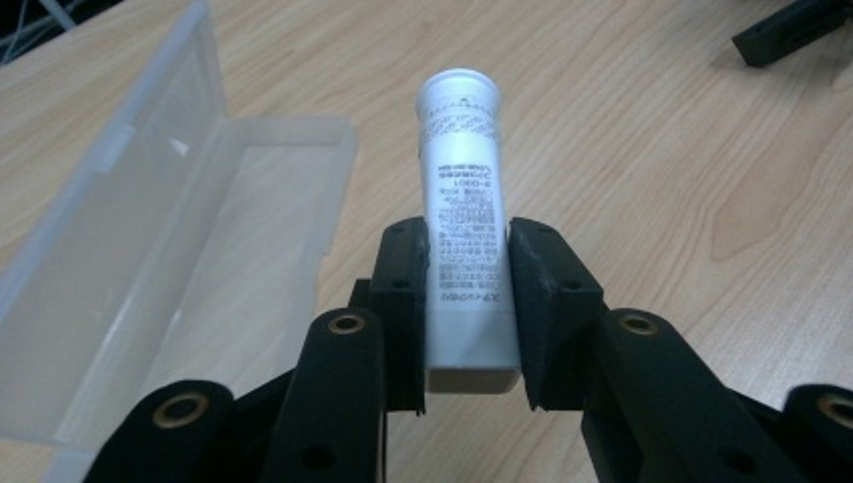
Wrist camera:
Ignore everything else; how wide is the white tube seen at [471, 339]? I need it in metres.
0.018
